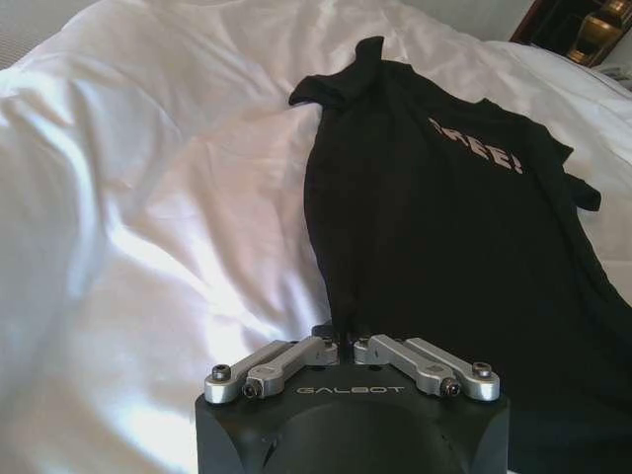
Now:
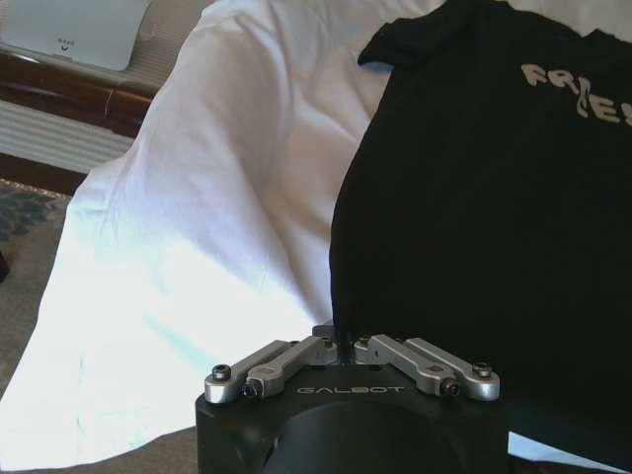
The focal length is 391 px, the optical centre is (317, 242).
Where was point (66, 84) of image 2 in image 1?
out of view
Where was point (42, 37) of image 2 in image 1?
out of view
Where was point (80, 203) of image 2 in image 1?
out of view
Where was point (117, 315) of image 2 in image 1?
out of view
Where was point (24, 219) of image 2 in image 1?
out of view
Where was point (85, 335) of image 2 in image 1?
out of view
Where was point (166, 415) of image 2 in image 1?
out of view
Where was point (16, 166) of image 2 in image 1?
out of view
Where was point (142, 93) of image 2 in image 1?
out of view
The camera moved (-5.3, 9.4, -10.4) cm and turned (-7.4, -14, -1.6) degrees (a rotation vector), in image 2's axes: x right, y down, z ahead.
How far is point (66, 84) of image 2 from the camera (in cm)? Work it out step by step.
In image 1: out of view, so can't triangulate
Depth: about 37.2 cm
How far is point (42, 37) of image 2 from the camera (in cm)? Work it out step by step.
In image 1: out of view, so can't triangulate
Depth: about 60.2 cm
